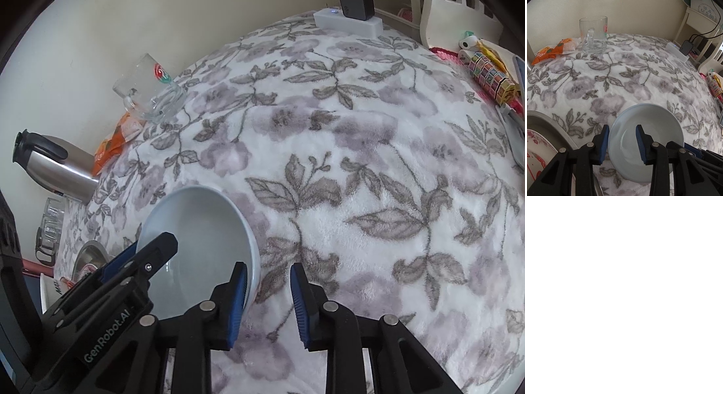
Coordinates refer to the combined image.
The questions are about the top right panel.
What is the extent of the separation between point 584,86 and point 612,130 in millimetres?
129

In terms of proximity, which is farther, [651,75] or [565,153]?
[651,75]

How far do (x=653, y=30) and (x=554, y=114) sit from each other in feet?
1.86

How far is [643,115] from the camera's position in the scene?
0.14 m

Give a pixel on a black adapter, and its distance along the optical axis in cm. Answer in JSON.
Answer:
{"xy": [686, 47], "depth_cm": 27.9}

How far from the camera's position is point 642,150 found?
3.03 inches

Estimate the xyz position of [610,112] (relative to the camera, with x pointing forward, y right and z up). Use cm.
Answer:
(17.3, -2.8, -2.7)

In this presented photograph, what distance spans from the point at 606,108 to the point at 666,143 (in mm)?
128

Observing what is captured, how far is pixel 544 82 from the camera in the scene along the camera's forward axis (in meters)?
0.18

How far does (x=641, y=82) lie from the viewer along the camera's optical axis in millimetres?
217

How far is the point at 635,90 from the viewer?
0.670ft

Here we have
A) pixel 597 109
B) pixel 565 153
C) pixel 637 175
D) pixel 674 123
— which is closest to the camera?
pixel 565 153

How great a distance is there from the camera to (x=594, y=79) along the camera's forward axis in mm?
204

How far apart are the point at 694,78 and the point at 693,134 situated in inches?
8.90

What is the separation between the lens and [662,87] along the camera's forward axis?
8.66 inches

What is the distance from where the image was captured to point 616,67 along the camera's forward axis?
0.23 m

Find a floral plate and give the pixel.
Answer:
[531,139]

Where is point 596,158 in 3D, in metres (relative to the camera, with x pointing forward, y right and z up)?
(0.060, -0.023, -0.049)

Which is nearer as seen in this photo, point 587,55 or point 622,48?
point 587,55
